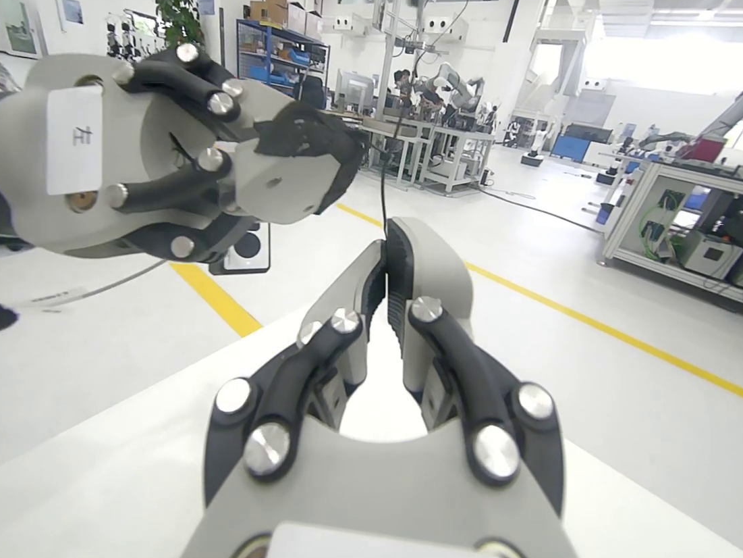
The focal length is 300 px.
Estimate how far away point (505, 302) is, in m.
1.852
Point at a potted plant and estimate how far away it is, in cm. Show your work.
Position in the image: (173, 1)
Endpoints: (163, 20), (197, 12)
Apparent size = √((197 − 163)² + (20 − 12)²) = 35 px
Actual size ≈ 48.1 cm
Depth = focal length × actual size ÷ apparent size = 300 × 48.1 ÷ 35 = 412.3 cm
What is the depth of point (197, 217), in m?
0.110
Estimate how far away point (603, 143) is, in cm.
547.7
